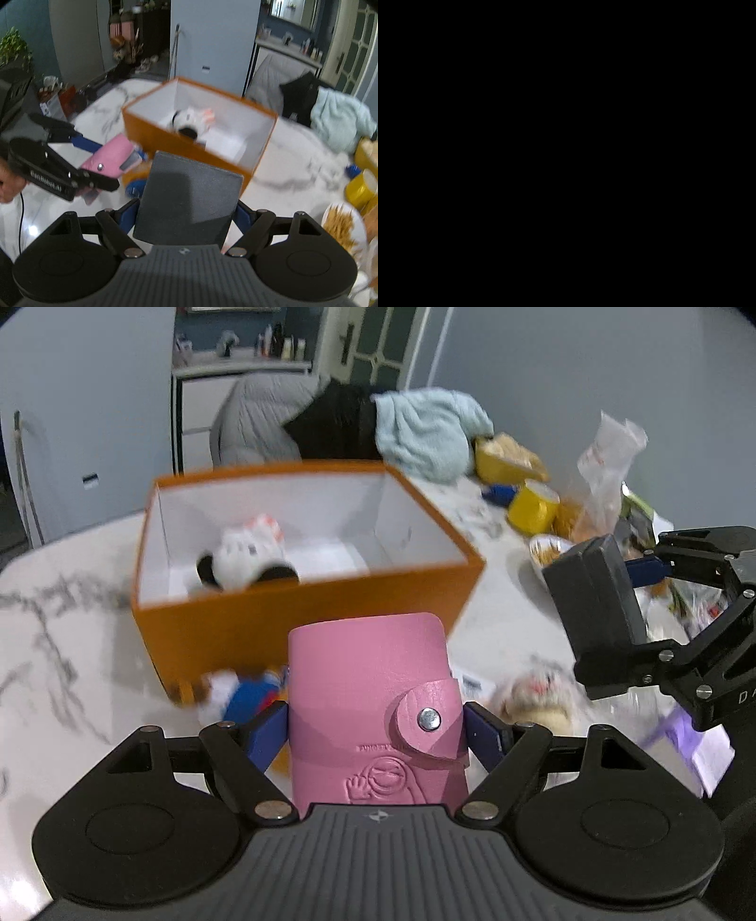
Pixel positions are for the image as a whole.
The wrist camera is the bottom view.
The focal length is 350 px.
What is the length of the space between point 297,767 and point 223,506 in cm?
32.7

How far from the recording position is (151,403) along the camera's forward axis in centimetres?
111.9

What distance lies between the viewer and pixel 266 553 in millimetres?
316

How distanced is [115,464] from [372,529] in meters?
1.563

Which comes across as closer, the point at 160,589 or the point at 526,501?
the point at 160,589

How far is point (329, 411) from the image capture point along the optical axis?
0.737 metres

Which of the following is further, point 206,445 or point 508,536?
point 206,445

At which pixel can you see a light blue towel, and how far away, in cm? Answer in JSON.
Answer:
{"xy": [430, 429], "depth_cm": 65.2}

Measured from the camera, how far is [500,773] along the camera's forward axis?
0.234ft

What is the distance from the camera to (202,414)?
1362 millimetres

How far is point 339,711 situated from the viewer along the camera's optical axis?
12.4 cm

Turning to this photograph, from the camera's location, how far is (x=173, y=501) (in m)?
0.319

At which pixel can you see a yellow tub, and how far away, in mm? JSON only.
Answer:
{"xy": [534, 509], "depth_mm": 562}

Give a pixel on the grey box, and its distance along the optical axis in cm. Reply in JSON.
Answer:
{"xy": [595, 599], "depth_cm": 15.5}

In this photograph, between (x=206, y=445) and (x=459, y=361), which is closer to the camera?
(x=459, y=361)

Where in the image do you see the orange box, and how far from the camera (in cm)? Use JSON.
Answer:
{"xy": [302, 609], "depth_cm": 24.3}

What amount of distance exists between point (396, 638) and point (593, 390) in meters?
0.898

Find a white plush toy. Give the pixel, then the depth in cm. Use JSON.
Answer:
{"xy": [245, 562], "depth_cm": 30.9}

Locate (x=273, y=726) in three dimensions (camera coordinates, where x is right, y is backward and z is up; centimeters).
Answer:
(-3.7, -11.7, -3.7)

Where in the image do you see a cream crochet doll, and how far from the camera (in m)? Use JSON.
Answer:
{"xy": [534, 694], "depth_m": 0.267}

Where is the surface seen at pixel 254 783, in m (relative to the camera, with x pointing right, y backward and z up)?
(-0.027, -0.067, -0.035)

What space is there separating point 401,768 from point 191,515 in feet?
1.162

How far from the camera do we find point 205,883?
0.125 feet
